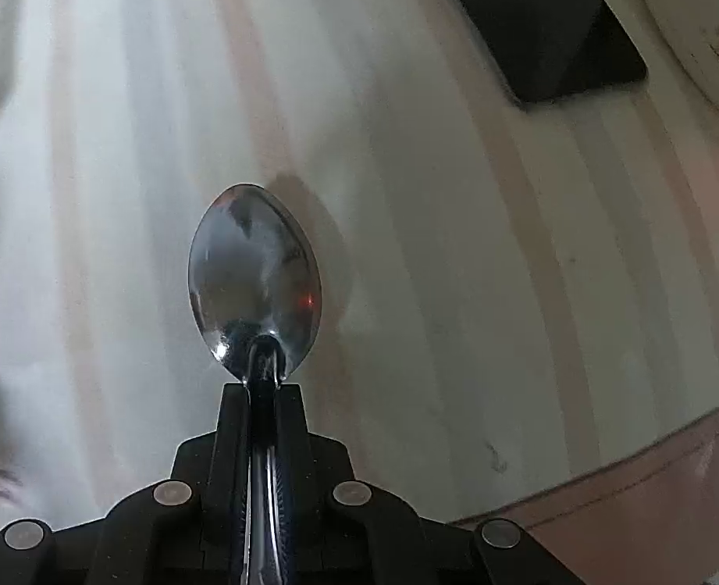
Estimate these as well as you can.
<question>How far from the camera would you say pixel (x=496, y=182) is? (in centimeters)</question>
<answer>16.7 centimeters</answer>
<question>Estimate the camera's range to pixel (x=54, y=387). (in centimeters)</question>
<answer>15.2 centimeters</answer>
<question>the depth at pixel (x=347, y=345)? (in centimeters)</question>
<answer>15.7 centimeters</answer>
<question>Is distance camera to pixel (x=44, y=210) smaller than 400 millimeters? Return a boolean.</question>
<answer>True</answer>
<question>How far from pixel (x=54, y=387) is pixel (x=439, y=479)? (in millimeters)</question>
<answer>143 millimeters</answer>
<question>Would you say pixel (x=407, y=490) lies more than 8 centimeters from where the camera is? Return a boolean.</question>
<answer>True</answer>
